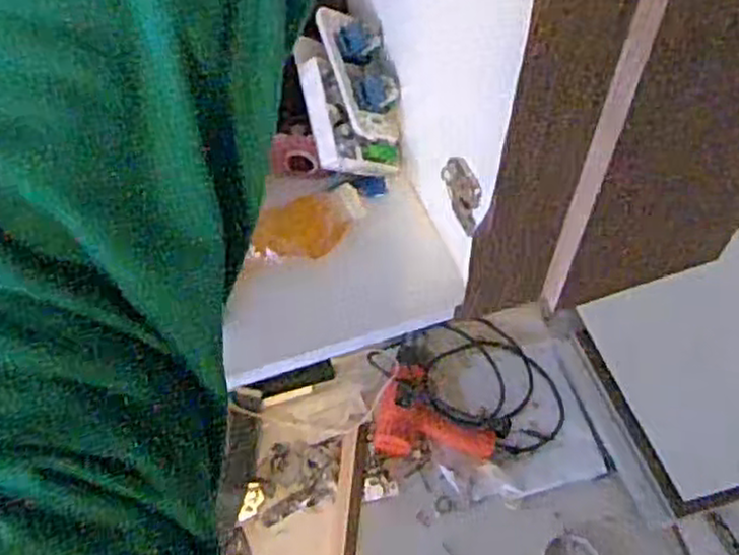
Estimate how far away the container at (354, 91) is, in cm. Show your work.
Edge pixels: (333, 9), (366, 176)
True size ~ 14.3 cm
Apparent size = sqrt((366 - 333)**2 + (176 - 9)**2) = 170 px
Focal length ~ 750 px
Distance = focal length * true size / apparent size = 750 * 14.3 / 170 = 63.1 cm
